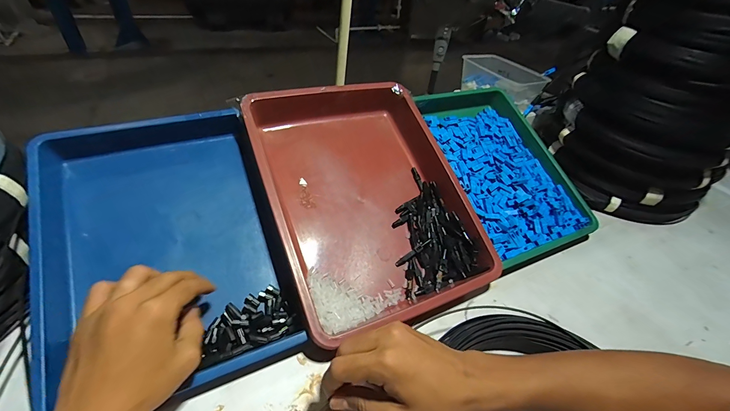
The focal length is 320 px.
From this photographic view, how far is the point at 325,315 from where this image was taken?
35.7 centimetres

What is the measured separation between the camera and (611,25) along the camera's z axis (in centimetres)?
53.5

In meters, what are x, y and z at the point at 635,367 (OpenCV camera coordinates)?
(0.229, 0.137, 0.272)

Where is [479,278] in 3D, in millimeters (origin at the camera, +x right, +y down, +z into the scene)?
(151, 95, 422)

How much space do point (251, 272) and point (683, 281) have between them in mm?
621

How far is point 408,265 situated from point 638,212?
45.5 cm

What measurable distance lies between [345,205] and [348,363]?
0.241 meters

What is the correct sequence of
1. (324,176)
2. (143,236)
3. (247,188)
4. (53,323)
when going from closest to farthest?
1. (53,323)
2. (143,236)
3. (247,188)
4. (324,176)

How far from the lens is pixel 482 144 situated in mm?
577

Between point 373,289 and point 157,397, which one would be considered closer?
point 157,397

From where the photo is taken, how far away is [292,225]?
1.373ft

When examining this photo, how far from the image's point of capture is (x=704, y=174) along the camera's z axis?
51.9cm

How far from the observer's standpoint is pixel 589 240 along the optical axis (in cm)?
52.8

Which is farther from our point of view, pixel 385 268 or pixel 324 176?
pixel 324 176

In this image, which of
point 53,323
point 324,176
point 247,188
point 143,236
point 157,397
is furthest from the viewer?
point 324,176

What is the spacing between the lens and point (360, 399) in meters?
0.267

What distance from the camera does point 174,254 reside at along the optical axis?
14.65 inches

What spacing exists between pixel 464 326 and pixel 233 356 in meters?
0.246

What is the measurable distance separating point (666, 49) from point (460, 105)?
0.330m

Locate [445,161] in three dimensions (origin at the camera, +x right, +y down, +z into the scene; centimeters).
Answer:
(12.0, -6.6, 48.0)

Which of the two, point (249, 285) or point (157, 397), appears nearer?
point (157, 397)

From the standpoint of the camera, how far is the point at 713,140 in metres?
0.465

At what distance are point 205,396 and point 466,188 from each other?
1.420ft
